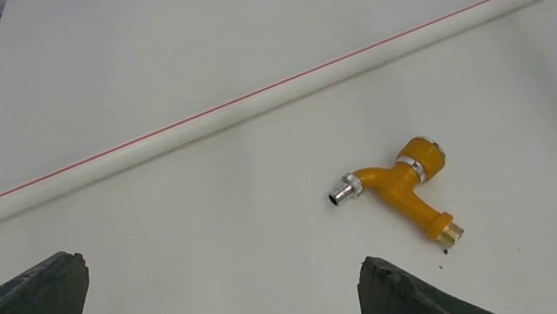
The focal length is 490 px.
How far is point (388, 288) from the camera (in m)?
0.124
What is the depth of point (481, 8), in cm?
57.3
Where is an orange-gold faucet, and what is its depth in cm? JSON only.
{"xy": [422, 160], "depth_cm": 43.8}
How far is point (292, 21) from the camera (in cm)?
59.9
